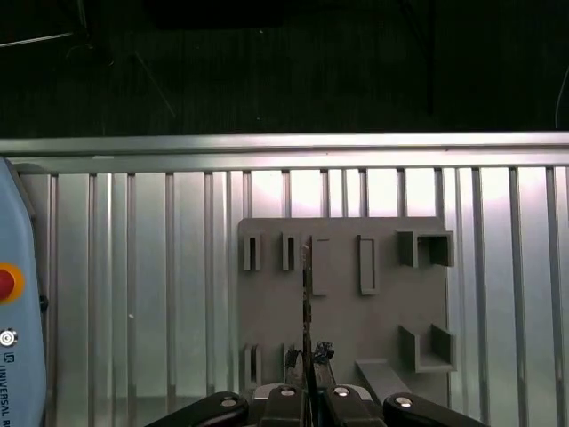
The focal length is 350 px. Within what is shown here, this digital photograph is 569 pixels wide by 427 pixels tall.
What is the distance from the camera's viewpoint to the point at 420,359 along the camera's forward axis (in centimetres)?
32.6

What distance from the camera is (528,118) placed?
115.7 centimetres

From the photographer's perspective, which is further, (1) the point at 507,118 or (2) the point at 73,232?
(1) the point at 507,118

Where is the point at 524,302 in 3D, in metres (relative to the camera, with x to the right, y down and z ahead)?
(0.247, 0.087, 0.358)

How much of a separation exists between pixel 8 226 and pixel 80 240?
60 millimetres

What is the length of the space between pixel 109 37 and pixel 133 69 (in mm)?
135

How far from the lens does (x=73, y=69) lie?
44.65 inches

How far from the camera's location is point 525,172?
36.5 cm

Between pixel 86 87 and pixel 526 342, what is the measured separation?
4.281ft

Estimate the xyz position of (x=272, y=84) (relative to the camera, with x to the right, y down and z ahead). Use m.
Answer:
(-0.039, -0.430, 1.142)

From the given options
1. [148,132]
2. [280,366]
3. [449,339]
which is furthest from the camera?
[148,132]

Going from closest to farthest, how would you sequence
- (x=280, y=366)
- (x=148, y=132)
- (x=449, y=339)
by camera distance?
(x=449, y=339), (x=280, y=366), (x=148, y=132)

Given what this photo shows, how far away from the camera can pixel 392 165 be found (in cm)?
36.3

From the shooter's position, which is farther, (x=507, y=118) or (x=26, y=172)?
(x=507, y=118)

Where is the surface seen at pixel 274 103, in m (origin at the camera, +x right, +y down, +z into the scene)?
(-0.034, -0.368, 1.138)

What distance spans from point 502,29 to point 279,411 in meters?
1.469

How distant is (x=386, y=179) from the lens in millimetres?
363

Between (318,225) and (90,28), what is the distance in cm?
121.0

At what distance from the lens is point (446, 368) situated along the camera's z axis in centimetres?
31.2

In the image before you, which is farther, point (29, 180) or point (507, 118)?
point (507, 118)

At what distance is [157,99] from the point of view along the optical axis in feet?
3.731

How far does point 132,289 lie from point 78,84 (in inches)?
41.82

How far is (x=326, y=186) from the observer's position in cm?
36.4
